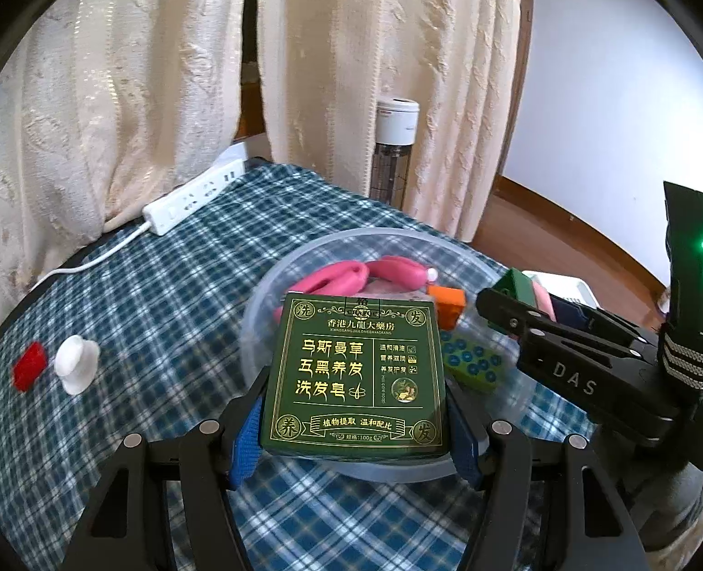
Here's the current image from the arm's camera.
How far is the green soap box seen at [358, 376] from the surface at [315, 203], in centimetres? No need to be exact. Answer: Looks like 32 cm.
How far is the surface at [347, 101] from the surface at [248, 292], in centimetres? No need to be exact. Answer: Looks like 40 cm.
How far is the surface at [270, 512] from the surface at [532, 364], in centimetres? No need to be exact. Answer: Looks like 17 cm.
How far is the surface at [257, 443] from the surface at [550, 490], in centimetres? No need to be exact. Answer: Looks like 10 cm.
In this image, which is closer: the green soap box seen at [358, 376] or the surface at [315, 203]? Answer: The green soap box seen at [358, 376] is closest.
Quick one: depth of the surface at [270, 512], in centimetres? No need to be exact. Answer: Estimated at 13 cm.
